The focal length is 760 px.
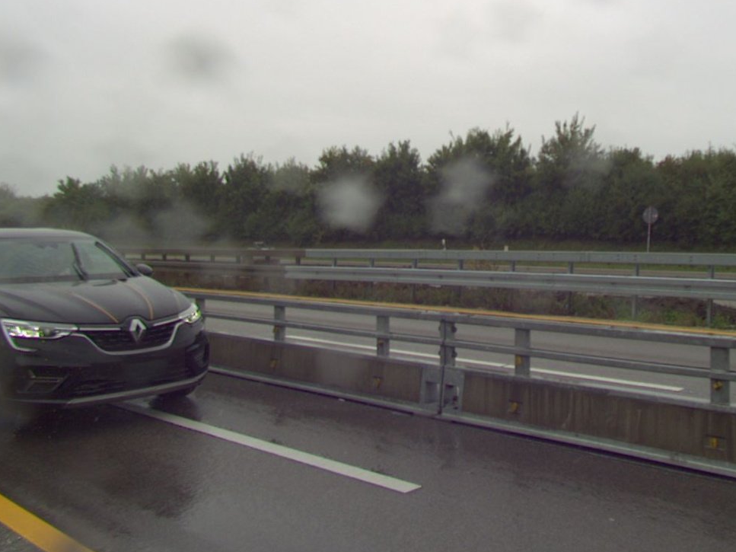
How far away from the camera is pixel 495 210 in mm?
46810

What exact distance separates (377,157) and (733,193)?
2462cm

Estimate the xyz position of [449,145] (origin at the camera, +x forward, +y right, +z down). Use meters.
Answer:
(51.30, 5.63, -8.73)

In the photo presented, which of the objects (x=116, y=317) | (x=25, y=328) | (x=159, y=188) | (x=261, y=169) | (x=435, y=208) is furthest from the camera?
(x=159, y=188)

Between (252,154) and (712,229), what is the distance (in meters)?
40.6

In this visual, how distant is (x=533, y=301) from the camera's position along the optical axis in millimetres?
15011

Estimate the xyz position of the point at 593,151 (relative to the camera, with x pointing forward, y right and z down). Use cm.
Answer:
(4356, 1330, -715)

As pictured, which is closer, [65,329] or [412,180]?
[65,329]

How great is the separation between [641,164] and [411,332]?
34120 millimetres

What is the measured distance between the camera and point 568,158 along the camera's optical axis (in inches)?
1696

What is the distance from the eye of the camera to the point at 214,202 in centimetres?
6836

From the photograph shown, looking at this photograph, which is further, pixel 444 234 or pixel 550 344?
pixel 444 234

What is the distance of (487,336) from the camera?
10.4m

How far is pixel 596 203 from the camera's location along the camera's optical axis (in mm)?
40867

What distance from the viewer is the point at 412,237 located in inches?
2007

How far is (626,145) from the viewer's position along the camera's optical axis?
4209 centimetres

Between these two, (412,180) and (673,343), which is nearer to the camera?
(673,343)

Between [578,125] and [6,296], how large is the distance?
4108 centimetres

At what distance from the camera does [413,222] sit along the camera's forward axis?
50864 mm

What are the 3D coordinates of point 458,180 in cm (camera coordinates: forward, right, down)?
(4907, 593, -610)

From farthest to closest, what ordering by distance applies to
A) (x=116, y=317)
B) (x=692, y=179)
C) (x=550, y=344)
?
(x=692, y=179) → (x=550, y=344) → (x=116, y=317)

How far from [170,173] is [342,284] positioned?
56215 millimetres

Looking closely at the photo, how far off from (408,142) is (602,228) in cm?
1701
